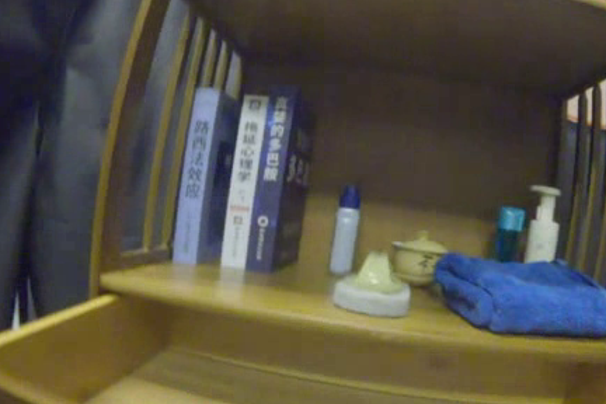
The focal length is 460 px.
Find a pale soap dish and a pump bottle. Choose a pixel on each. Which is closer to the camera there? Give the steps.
Pale soap dish: pixel (373, 289), depth ≈ 42.8 cm
Pump bottle: pixel (543, 223), depth ≈ 61.0 cm
Compare the depths: 42.8 < 61.0
Closer: pale soap dish
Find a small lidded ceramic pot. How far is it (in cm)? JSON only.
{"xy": [418, 256], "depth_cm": 59.8}
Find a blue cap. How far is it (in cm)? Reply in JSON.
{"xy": [351, 199], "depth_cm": 62.4}
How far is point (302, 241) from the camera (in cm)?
73.2
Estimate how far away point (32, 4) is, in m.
0.52
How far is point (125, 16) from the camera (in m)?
0.66
